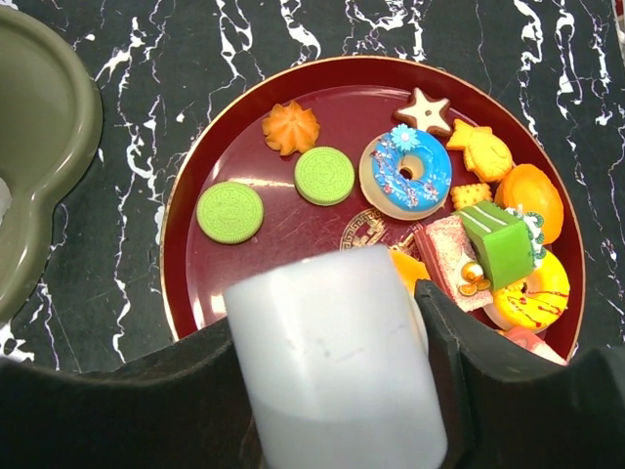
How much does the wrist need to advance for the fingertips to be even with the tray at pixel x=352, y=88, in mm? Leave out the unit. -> 231
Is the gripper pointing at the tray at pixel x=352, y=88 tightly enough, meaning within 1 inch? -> No.
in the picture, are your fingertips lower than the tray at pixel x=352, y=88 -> Yes.
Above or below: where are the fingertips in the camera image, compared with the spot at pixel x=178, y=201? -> Below.
